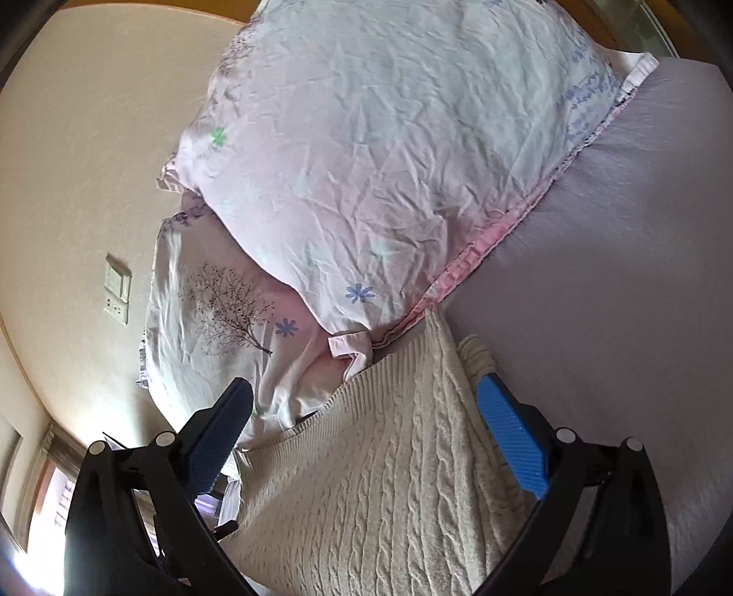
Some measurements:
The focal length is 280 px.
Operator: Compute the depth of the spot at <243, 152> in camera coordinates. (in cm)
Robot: 21.0 cm
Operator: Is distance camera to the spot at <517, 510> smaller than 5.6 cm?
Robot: nope
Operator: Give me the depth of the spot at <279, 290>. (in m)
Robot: 0.334 m
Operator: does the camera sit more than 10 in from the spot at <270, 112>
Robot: nope
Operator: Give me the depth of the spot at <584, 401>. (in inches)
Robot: 4.1 in
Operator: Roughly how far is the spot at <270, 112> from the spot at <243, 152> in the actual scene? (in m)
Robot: 0.048 m
